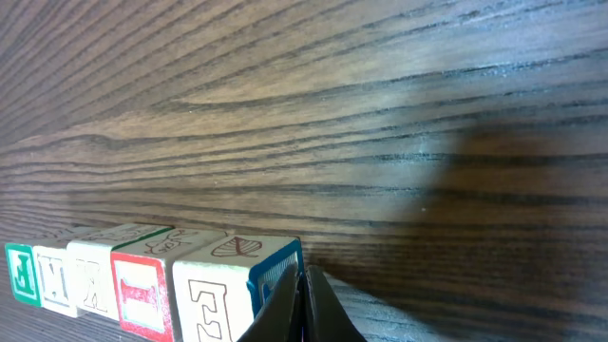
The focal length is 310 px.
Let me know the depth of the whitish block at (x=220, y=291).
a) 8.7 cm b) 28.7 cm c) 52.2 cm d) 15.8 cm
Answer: a)
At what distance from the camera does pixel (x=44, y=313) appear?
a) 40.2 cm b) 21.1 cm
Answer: b)
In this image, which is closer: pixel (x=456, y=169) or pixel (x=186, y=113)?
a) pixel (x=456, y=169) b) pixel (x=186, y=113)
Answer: a)
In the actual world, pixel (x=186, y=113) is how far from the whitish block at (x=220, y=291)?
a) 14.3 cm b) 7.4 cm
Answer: b)
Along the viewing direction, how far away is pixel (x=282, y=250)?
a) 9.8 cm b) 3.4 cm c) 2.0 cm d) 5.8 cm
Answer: a)
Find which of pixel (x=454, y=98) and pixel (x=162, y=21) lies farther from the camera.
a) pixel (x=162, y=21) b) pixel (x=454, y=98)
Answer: a)
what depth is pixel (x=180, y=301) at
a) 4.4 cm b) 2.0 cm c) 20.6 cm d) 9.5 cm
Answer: d)
